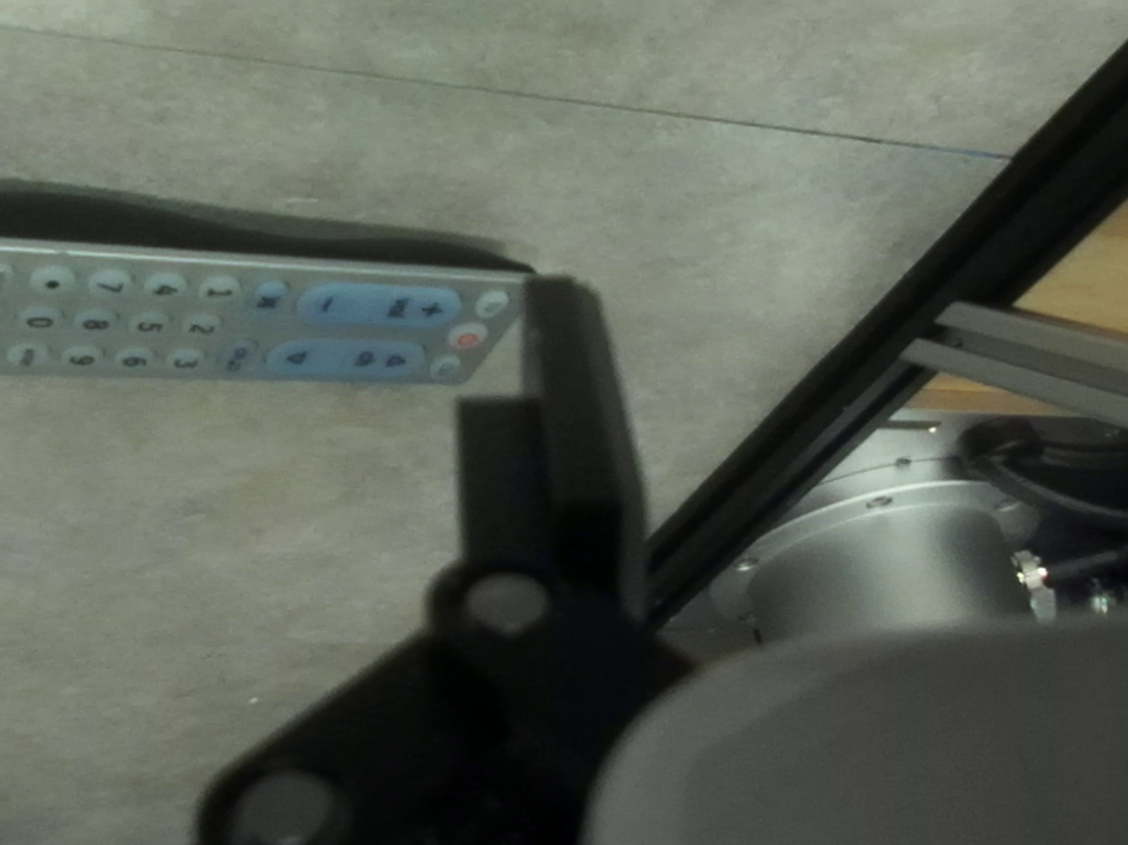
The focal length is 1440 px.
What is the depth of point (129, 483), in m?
0.435
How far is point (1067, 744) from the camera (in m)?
0.078
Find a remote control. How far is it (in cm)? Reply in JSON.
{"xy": [32, 282], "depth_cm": 30.3}
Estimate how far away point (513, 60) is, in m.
0.309
